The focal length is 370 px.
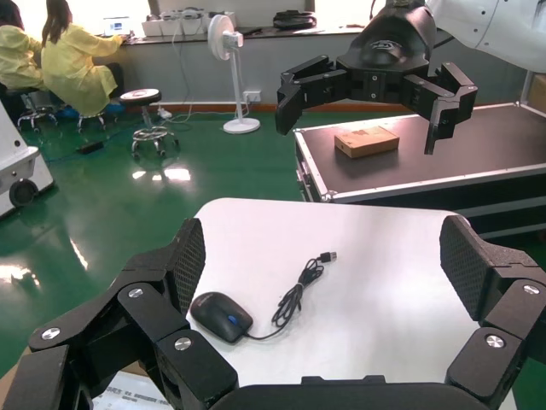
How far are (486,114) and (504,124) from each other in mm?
162

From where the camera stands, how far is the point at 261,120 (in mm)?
3681

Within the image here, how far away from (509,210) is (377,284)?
1.195 metres

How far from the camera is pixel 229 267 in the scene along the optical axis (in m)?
0.688

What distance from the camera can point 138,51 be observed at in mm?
3684

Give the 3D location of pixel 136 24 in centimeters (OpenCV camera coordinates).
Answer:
(-132.1, -175.1, 369.6)

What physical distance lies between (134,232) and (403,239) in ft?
6.045

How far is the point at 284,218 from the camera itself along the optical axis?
2.670 ft

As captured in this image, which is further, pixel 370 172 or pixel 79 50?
pixel 79 50

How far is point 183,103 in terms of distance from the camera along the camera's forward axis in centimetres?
387.2

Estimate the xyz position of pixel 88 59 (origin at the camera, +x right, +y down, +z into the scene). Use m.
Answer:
(-1.671, -1.322, 3.487)

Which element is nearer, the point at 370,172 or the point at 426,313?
the point at 426,313

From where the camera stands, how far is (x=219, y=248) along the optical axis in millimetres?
732

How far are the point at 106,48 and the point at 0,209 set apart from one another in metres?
1.836

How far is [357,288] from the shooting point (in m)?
0.632

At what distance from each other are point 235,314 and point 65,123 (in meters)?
3.939

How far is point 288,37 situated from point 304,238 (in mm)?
2881

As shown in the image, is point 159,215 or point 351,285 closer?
point 351,285

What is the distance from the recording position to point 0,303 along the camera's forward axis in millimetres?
1818

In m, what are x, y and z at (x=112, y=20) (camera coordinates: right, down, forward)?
(-1.541, -1.780, 3.683)

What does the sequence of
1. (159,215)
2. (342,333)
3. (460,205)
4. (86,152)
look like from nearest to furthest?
(342,333)
(460,205)
(159,215)
(86,152)

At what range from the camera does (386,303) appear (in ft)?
1.972

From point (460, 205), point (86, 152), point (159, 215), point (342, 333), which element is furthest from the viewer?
point (86, 152)
